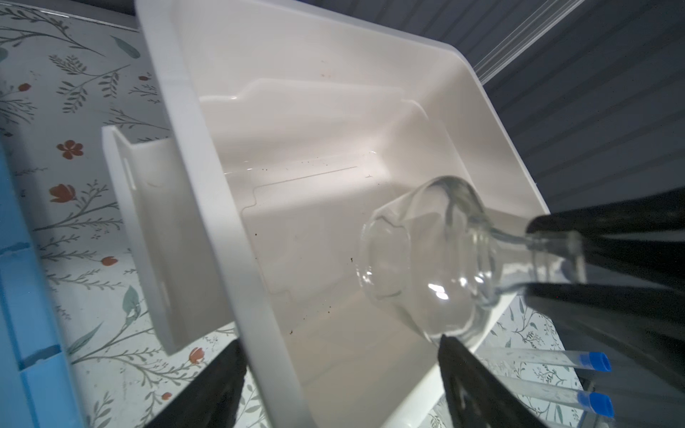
The gap from the gripper tips to the white bin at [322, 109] is around 21.8 centimetres.
